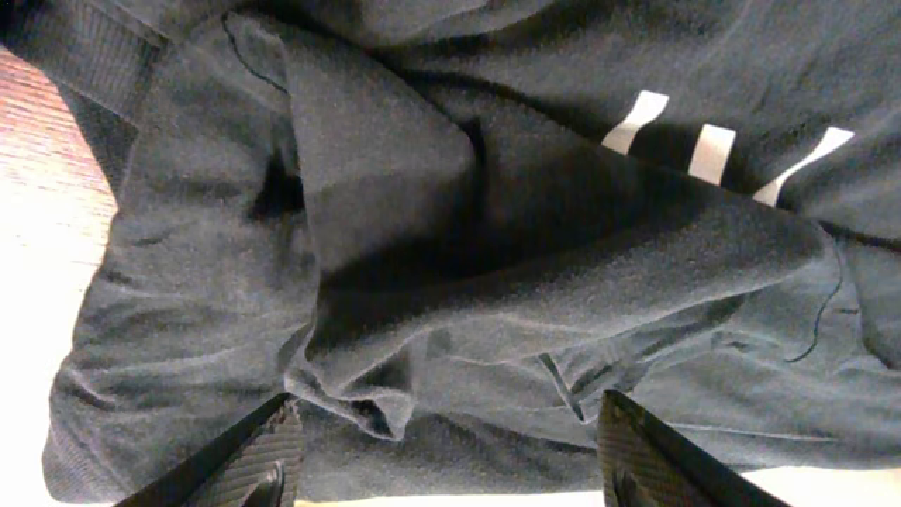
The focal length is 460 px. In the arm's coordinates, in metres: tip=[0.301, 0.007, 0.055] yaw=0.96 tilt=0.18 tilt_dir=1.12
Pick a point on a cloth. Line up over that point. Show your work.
Cloth: at (489, 209)
Where the gripper would land: (418, 291)
Error right in the image ≈ 0.020 m
Error up in the image ≈ 0.027 m
Image right, in the arm's axes = (cos(yaw), sin(yaw)) = (cos(0.96), sin(0.96)) = (0.574, 0.819)
Image up, in the arm's axes = (-sin(yaw), cos(yaw)) = (-0.819, 0.574)
Move = error right · image right + error up · image up = 0.020 · (0.574, 0.819) + 0.027 · (-0.819, 0.574) = (-0.011, 0.032) m
Goal = tip + move = (0.301, 0.007) + (-0.011, 0.032) = (0.290, 0.039) m
Length of the move = √((-0.011)² + 0.032²) = 0.034 m
Lined up before moving (within 0.02 m)? 0.034 ≥ 0.02, so no
